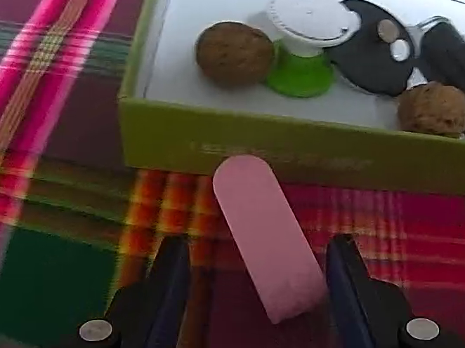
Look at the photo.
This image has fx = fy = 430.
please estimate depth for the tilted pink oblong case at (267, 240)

118 mm

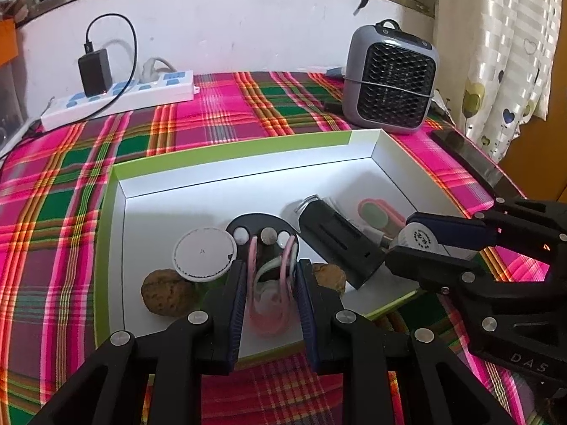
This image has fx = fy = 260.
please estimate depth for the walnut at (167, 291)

117 mm

